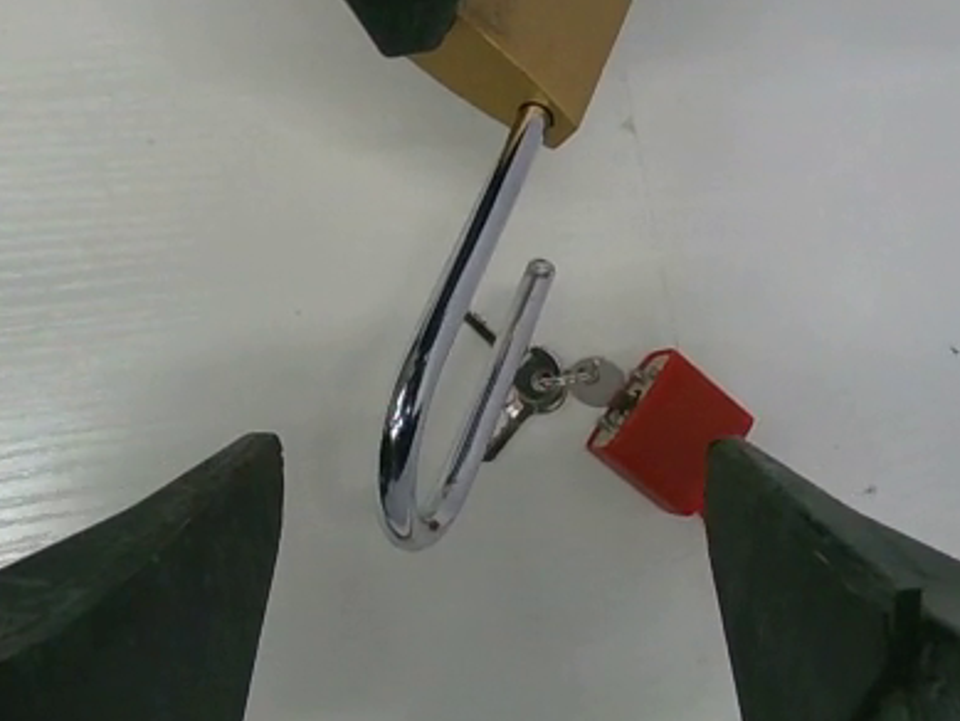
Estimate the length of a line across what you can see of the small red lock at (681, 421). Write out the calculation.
Real size ≈ 3.4 cm
Opposite edges: (633, 485), (711, 384)
Size in pixels = sqrt((711 - 633)^2 + (485 - 384)^2) = 128 px
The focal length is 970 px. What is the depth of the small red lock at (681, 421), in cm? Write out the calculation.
Depth = focal length * real size / size in pixels = 970 * 3.4 / 128 = 25.8 cm
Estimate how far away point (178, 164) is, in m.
0.239
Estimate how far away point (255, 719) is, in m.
0.226
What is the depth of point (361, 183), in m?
0.252
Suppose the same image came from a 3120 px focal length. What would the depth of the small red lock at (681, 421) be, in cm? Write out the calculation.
Depth = focal length * real size / size in pixels = 3120 * 3.4 / 128 = 82.9 cm
